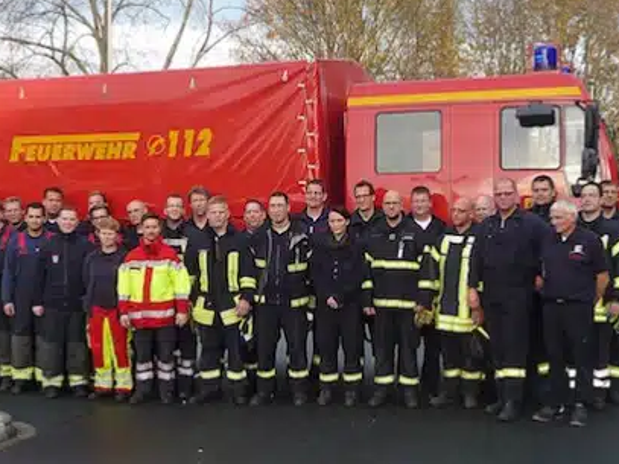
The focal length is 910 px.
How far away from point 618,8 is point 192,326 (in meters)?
28.7

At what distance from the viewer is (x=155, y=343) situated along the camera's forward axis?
26.7ft

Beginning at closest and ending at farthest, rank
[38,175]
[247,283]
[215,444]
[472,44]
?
1. [215,444]
2. [247,283]
3. [38,175]
4. [472,44]

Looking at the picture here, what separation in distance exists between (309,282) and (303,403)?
1.07m

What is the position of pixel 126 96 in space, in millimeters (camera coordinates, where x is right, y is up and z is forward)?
(-1893, 1404, 9436)

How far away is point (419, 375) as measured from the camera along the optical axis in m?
7.98

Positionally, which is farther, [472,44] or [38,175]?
[472,44]

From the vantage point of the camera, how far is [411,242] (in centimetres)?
751

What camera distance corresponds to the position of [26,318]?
861 centimetres

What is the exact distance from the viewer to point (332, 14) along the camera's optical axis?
2364cm

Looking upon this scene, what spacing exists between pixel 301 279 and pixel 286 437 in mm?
1480

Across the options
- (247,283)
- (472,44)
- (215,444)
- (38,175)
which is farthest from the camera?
(472,44)

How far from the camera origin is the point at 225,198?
879 centimetres

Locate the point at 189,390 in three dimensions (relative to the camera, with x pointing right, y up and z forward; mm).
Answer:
(-1085, -1428, 8251)

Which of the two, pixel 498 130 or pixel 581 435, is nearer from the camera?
pixel 581 435

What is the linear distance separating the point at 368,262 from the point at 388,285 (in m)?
0.27

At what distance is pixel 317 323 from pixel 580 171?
2.97m

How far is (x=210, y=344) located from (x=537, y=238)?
2.98 m

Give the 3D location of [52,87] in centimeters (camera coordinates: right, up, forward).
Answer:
(-277, 156, 979)

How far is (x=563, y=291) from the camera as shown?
7004 millimetres

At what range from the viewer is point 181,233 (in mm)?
8578

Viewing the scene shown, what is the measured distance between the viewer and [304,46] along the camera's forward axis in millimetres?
24303
